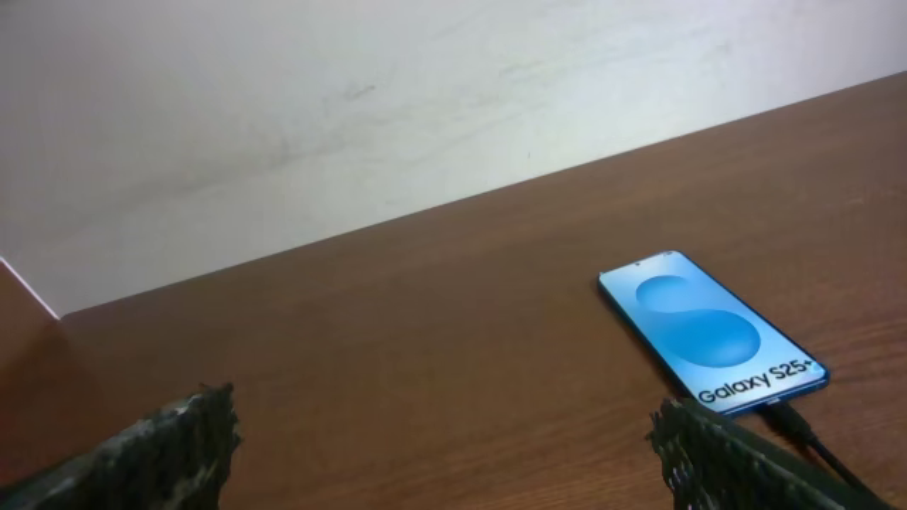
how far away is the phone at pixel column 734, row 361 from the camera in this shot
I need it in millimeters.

281 mm

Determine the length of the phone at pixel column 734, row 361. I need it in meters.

0.155 m

